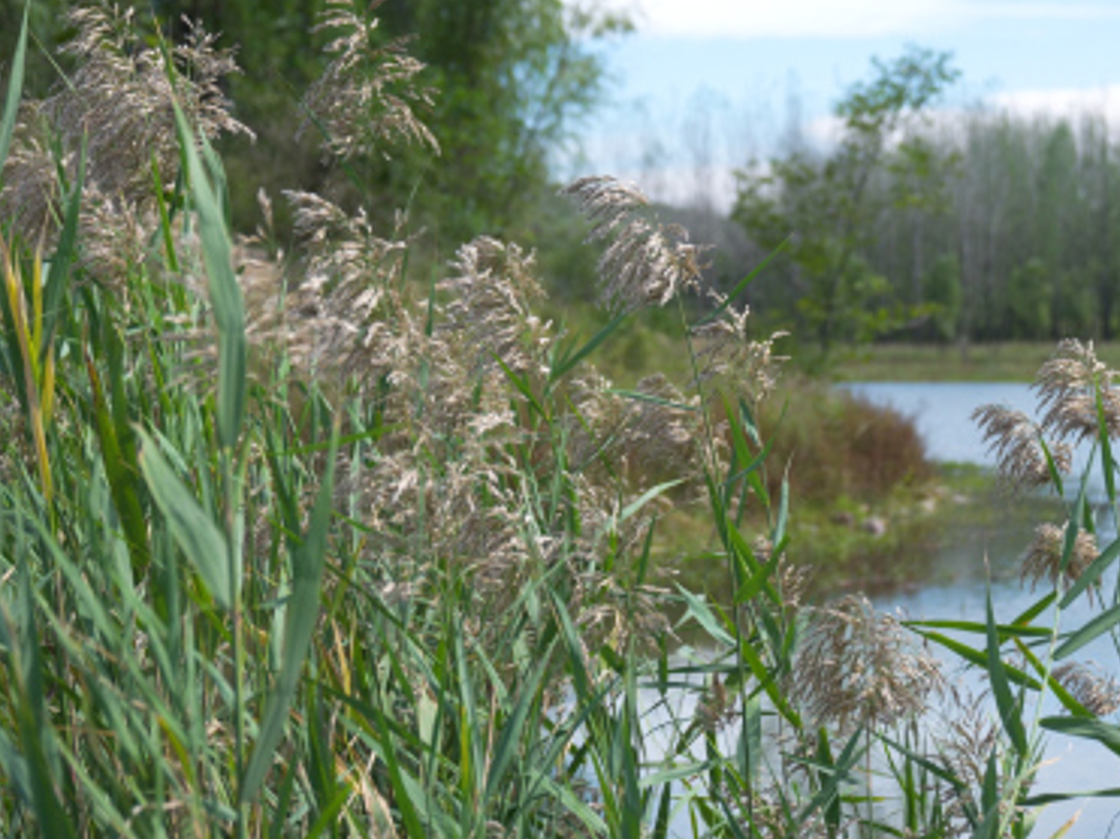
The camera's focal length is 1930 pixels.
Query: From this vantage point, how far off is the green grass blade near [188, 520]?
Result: about 211.6 centimeters
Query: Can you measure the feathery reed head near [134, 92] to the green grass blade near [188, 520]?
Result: about 67.1 centimeters
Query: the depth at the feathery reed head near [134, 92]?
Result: about 250.5 centimeters
